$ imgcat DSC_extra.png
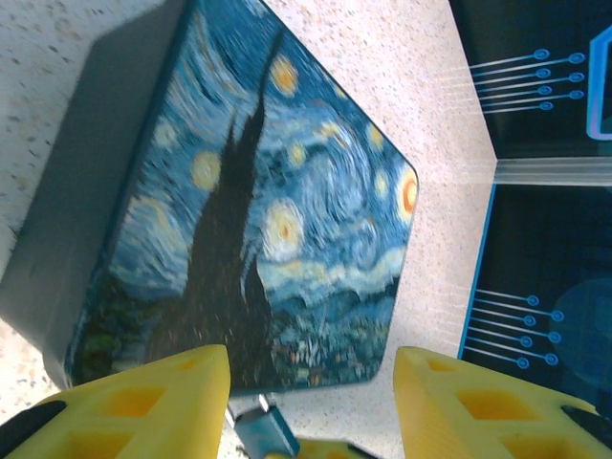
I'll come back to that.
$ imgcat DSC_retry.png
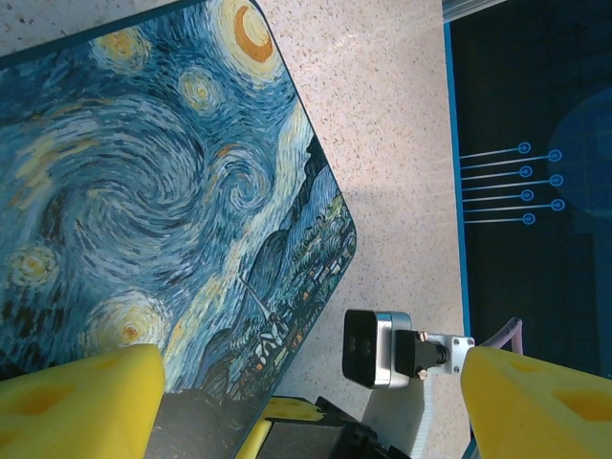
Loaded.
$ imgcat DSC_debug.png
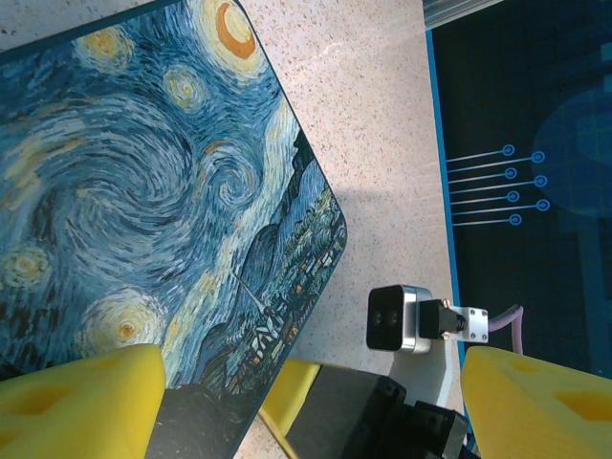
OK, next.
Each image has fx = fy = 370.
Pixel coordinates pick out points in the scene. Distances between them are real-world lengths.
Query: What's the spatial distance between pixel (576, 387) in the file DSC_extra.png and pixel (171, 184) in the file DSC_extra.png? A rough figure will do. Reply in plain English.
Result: They're about 718 mm apart.
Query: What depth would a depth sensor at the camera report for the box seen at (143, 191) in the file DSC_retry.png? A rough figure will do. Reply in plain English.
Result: It's roughly 103 mm from the lens.
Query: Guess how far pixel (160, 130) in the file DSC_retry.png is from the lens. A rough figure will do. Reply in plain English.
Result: Its depth is about 108 mm.
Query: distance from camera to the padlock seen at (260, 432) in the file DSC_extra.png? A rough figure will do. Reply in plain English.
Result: Looks like 168 mm.
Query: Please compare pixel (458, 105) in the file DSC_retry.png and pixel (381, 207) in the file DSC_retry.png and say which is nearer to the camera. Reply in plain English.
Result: Pixel (381, 207) in the file DSC_retry.png is the nearer one.
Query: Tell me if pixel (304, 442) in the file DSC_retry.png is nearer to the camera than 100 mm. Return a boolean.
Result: false
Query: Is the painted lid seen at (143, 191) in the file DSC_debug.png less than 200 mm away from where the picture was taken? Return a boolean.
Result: true
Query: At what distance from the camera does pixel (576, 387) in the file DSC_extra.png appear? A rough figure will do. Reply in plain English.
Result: Depth: 582 mm.
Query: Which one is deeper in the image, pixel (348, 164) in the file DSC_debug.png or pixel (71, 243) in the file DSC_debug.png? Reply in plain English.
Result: Pixel (348, 164) in the file DSC_debug.png lies farther out.
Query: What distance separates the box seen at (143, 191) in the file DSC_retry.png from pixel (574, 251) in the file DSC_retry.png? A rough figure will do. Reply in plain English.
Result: Around 627 mm, point to point.
